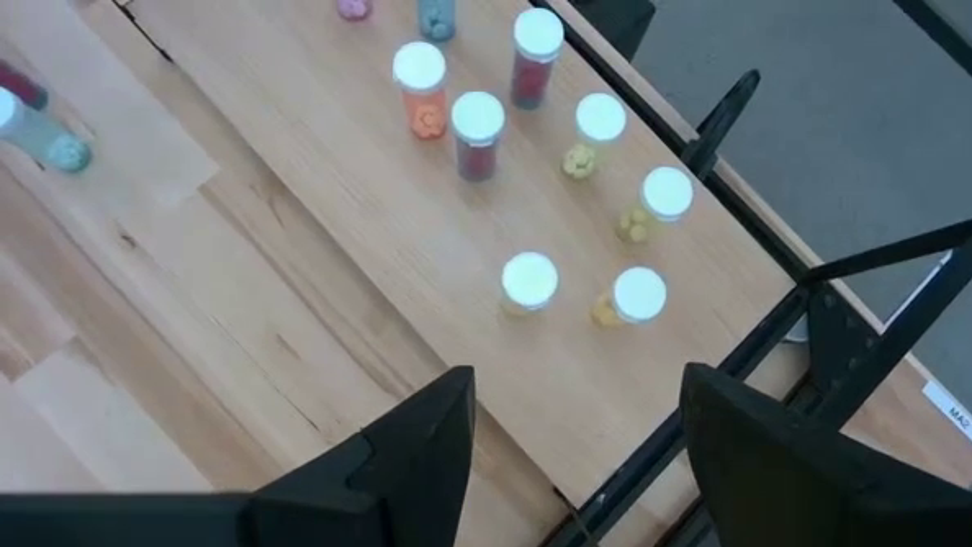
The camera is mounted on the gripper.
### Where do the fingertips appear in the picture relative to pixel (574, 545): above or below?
above

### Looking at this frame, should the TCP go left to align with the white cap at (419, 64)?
yes

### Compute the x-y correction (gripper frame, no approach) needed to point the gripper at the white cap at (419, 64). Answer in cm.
left 6.7 cm and up 7.2 cm

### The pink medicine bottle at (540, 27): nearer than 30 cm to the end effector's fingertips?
yes

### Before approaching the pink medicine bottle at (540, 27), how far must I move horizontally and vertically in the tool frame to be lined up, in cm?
left 0.6 cm and up 9.1 cm

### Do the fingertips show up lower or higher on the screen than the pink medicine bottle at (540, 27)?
lower

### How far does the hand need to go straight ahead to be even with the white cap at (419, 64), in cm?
19.4 cm

